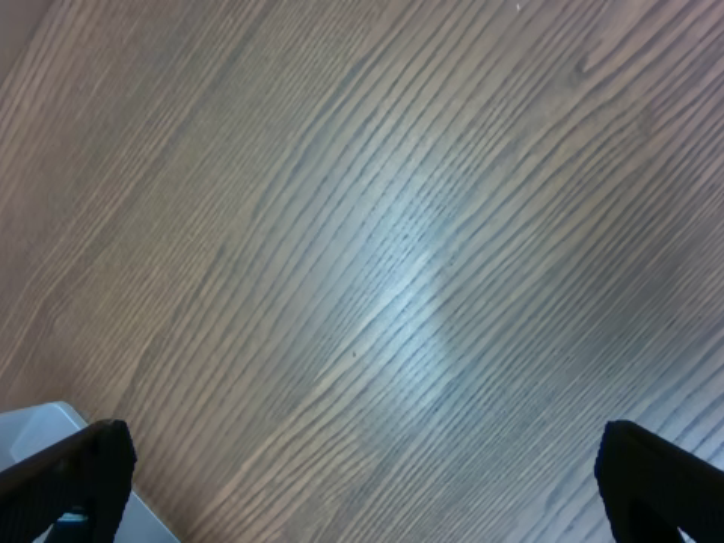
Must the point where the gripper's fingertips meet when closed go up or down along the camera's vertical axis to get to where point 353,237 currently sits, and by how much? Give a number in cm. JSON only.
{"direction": "up", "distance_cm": 5.8}

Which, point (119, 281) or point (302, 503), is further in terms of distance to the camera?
point (119, 281)

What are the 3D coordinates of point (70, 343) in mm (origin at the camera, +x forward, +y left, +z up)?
(410, 247, -61)

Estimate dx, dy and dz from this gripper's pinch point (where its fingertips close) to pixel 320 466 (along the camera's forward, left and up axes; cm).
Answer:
(26.2, 2.9, -10.8)

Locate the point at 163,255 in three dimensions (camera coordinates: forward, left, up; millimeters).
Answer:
(383, 157, 12)

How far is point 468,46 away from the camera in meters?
0.320

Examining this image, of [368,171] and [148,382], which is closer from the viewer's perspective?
[368,171]

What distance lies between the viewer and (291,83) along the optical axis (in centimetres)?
35.1

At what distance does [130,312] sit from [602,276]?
1.148ft

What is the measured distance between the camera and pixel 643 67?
0.969ft

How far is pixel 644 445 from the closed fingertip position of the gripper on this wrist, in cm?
5.0

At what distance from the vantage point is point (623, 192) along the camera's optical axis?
0.987 ft

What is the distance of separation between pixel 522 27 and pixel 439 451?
28.5cm

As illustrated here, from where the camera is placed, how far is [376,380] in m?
0.344

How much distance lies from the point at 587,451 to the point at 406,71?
27.5 cm

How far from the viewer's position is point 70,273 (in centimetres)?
40.7

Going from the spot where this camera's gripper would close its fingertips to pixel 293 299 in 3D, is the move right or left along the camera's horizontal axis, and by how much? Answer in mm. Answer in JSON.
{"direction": "left", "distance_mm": 49}

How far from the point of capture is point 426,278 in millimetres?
333

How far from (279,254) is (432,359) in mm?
132

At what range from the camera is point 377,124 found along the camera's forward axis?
337 millimetres

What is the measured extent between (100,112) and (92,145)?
0.090 feet

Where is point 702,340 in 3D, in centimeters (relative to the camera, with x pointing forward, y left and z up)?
(29.3, -20.4, -4.1)

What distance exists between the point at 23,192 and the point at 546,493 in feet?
1.557

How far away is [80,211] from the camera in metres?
0.401

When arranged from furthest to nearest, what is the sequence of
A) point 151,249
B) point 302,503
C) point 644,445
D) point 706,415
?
1. point 151,249
2. point 302,503
3. point 706,415
4. point 644,445

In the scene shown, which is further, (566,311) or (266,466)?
(266,466)

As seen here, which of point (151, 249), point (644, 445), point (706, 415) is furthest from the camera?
point (151, 249)
